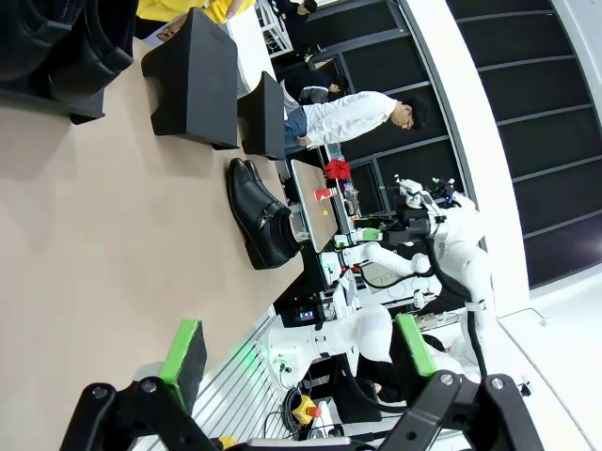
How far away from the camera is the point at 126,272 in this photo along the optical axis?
39.3cm

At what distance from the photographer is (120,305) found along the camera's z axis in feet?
1.204

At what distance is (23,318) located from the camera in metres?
0.232

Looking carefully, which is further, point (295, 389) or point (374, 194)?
point (374, 194)

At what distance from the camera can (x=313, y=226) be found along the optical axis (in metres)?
2.143

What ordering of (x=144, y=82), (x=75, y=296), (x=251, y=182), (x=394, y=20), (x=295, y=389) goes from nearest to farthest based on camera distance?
(x=75, y=296), (x=144, y=82), (x=251, y=182), (x=295, y=389), (x=394, y=20)

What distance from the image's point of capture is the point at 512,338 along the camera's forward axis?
3328 millimetres

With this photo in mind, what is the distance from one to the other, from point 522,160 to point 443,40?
6.211 ft

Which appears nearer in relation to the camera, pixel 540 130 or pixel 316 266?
pixel 316 266

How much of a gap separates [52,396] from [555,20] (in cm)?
580.4

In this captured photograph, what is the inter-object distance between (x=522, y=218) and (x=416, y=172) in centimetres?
161.7

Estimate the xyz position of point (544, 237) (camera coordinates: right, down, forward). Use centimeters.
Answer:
(334.5, 8.9, 384.2)

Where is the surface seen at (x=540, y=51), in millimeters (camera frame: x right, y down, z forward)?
(3296, -2466, 3368)

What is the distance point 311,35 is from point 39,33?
5085 millimetres

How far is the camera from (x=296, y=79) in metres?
4.445

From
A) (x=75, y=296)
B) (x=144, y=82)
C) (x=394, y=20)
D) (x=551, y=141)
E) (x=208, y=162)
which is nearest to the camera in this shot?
(x=75, y=296)

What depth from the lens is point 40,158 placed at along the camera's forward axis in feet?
0.949

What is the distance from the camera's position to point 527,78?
3.523 metres

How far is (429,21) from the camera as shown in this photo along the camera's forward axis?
3761mm

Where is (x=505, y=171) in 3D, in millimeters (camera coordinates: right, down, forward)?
(2673, -772, 3841)

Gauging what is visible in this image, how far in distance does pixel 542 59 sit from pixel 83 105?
5.186 metres

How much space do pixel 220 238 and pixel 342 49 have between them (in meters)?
4.567

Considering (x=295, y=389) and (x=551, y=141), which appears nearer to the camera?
(x=295, y=389)
